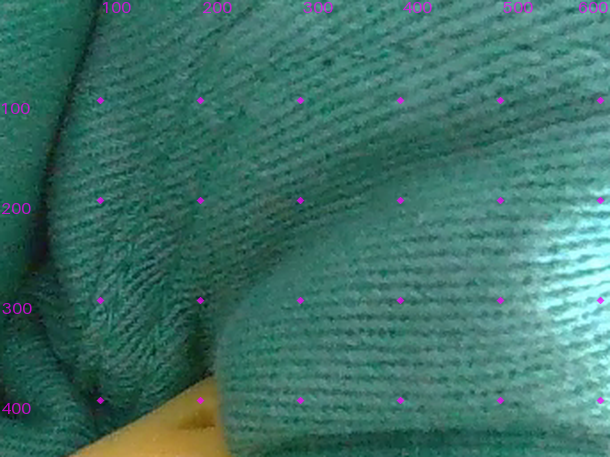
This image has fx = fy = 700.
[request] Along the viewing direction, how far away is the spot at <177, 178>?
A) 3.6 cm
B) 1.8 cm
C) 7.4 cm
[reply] C
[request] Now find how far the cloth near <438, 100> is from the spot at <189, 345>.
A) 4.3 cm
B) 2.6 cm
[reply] A
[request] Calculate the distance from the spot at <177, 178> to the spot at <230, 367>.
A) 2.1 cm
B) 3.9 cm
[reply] A
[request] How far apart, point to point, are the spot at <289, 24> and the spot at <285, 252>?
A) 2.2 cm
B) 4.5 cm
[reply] A
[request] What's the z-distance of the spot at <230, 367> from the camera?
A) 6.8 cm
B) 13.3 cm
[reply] A
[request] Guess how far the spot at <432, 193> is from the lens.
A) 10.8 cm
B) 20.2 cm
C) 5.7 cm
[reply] C
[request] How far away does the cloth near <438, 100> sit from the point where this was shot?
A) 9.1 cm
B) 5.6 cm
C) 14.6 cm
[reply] B
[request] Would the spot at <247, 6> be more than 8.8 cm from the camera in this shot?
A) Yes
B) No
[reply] B
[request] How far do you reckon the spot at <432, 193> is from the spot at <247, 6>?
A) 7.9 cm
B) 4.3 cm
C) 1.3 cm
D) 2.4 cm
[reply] D
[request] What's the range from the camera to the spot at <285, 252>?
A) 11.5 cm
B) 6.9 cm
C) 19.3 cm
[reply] B
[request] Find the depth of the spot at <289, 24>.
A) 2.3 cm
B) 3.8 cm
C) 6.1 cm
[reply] C
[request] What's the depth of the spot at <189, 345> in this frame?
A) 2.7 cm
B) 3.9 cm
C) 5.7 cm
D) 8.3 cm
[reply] D
